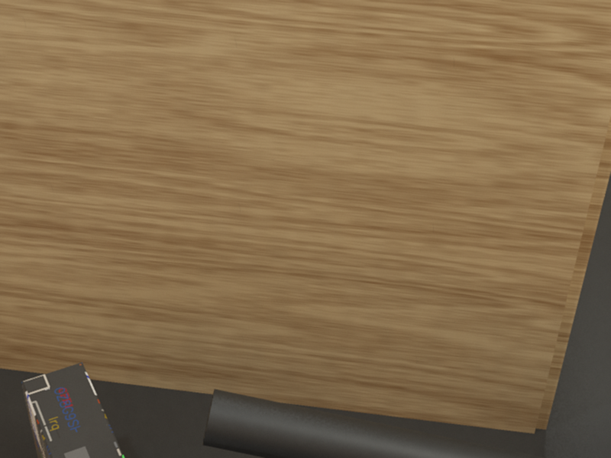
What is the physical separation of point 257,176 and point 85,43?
0.092m

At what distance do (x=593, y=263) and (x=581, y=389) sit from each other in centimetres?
9.9

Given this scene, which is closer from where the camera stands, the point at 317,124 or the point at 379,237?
the point at 317,124

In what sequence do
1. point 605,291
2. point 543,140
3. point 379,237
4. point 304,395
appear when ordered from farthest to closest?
point 605,291 → point 304,395 → point 379,237 → point 543,140

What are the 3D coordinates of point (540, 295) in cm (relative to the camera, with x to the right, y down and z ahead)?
(10.5, 3.0, 51.8)

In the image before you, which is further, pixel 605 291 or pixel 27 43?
pixel 605 291

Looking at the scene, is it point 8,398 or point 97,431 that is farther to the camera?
point 8,398

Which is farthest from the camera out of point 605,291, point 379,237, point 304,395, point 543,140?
point 605,291

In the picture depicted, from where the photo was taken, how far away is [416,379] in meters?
0.567

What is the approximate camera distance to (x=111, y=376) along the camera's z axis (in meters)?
0.598

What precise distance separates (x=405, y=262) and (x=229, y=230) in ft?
0.263

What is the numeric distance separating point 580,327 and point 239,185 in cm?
23.8

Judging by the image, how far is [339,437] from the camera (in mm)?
432

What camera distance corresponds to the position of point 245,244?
1.715 ft

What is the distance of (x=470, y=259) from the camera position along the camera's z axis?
50.9 cm

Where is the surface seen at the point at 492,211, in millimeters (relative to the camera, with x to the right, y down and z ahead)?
(79, -7, 490)

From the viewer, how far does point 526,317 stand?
528 millimetres

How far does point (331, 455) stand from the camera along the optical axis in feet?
1.416

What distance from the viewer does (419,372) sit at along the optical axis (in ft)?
1.846

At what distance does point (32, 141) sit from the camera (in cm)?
50.0

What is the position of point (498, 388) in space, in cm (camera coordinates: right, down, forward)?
(9.4, 7.8, 56.3)

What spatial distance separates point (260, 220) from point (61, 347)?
5.70 inches

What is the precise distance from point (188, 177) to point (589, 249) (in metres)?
0.177
